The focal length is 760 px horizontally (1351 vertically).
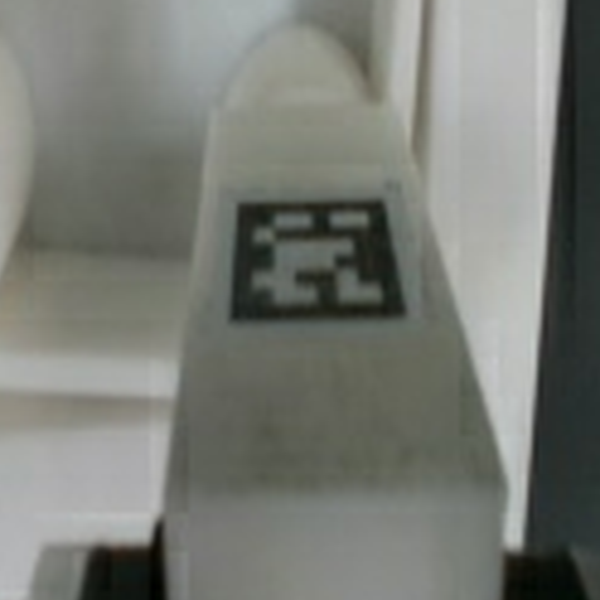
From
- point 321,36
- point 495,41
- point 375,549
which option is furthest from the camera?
point 321,36

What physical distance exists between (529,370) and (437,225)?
0.023 m

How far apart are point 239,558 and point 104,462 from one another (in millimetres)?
76

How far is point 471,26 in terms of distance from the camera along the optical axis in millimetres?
123

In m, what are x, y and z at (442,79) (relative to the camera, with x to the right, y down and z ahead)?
(0.023, -0.020, 0.124)

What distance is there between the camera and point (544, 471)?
177 millimetres

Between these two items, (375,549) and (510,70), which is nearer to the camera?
(375,549)

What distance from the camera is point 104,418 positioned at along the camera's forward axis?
0.137 meters

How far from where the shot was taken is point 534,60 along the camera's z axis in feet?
0.408

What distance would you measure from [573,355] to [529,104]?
0.056 m

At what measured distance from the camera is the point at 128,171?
0.503ft

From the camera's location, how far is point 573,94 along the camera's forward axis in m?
0.156

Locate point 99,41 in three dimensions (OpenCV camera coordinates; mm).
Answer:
(-39, -28, 147)

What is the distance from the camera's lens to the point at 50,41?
0.146 metres

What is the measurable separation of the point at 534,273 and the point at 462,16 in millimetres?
29

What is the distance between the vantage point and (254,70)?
0.476 feet

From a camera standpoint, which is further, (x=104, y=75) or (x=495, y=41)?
(x=104, y=75)

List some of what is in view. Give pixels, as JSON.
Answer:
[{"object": "white chair post", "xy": [321, 389]}]
